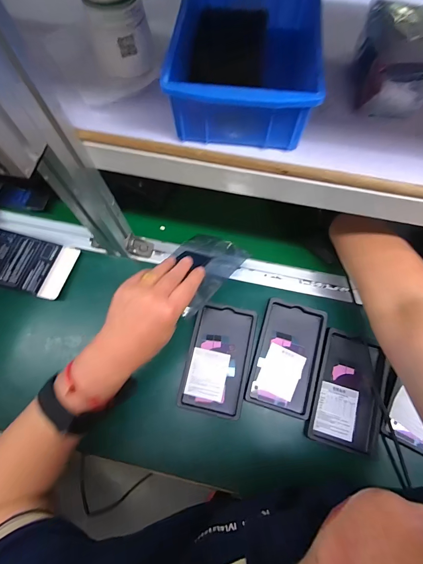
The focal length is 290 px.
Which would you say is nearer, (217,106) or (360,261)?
(217,106)

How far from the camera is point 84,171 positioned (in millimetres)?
326

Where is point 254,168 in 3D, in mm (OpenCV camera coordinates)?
(44, -116, 300)

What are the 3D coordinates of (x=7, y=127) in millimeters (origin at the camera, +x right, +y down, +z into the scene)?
(-155, -118, 222)

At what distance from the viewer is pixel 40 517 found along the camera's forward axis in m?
0.254

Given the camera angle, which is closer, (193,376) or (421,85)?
(421,85)

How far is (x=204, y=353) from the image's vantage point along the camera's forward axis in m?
0.445

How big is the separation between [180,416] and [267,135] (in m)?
0.403

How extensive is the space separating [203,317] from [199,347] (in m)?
0.049

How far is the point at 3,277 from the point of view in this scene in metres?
0.467

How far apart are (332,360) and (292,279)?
14.2 centimetres

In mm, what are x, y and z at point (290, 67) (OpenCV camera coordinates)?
(97, -265, 362)

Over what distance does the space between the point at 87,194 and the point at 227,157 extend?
6.80 inches

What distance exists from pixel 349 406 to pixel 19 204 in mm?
635

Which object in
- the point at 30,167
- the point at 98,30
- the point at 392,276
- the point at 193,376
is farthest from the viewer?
the point at 193,376

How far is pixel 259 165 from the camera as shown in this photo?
0.296 m

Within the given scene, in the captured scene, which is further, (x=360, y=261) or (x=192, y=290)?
(x=360, y=261)

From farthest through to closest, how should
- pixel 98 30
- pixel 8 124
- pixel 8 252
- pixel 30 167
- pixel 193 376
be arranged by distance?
pixel 8 252 → pixel 193 376 → pixel 98 30 → pixel 30 167 → pixel 8 124

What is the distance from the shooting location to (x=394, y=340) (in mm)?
329

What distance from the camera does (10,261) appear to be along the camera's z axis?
47.7 centimetres

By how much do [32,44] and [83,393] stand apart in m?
0.377

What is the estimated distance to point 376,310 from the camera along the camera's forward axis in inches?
14.15

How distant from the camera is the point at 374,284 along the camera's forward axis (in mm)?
365
